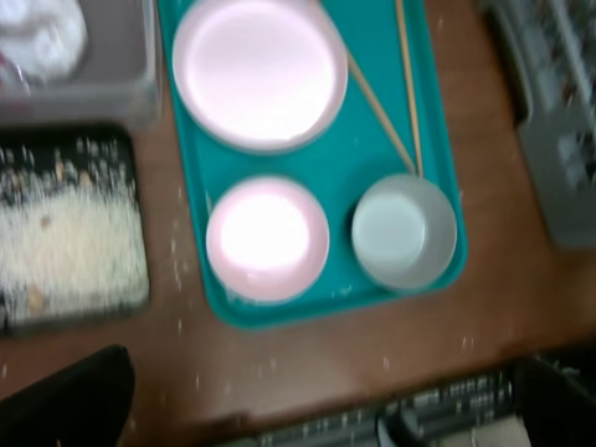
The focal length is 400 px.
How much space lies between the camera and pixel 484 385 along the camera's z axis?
1.516 ft

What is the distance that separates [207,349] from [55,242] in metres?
0.182

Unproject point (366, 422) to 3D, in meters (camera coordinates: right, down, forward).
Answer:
(0.076, 0.218, 0.435)

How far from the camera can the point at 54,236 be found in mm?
407

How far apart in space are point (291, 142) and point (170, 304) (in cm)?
21.2

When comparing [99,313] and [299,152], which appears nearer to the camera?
[99,313]

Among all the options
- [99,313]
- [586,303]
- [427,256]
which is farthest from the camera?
[586,303]

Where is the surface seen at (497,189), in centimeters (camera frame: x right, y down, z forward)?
(25.5, -4.4, 49.8)

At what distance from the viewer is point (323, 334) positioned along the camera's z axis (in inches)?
17.75

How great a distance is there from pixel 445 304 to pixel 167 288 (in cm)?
31.9

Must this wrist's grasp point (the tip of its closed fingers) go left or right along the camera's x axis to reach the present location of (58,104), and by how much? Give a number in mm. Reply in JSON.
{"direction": "left", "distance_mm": 204}

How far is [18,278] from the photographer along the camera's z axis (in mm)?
400

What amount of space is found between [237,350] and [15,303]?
0.215 metres

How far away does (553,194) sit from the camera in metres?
0.479

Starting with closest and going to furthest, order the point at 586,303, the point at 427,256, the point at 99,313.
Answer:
the point at 99,313
the point at 427,256
the point at 586,303

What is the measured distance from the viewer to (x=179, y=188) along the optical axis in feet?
1.427

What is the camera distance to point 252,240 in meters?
0.433

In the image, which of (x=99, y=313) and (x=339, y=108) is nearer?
(x=99, y=313)

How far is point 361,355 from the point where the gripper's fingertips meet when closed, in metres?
0.386

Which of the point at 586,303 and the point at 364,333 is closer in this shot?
the point at 364,333

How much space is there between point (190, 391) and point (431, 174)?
0.364 m

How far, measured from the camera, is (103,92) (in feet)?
1.104

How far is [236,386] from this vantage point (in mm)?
432

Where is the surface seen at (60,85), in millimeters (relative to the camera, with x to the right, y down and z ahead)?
(-235, -137, 415)

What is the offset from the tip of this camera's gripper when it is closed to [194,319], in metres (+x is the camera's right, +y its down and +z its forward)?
(-0.113, 0.066, 0.334)

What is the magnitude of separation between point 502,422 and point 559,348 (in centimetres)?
12.4

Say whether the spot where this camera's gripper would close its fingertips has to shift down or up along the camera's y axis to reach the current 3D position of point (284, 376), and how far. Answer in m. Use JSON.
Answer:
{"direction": "down", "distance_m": 0.133}
